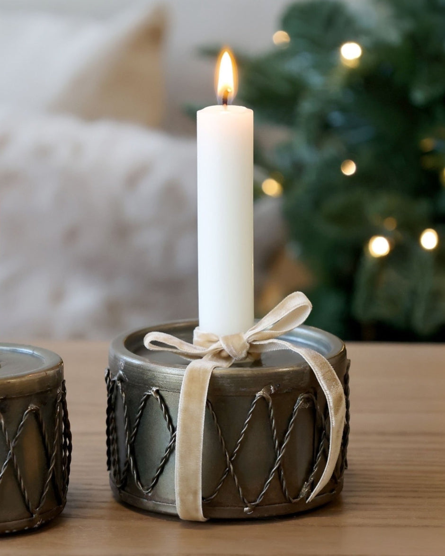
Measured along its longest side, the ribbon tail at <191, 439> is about 59 millimeters.
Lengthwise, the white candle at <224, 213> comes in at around 111 millimeters.
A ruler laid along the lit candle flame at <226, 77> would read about 23 millimeters.
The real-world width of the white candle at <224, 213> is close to 20 millimeters.
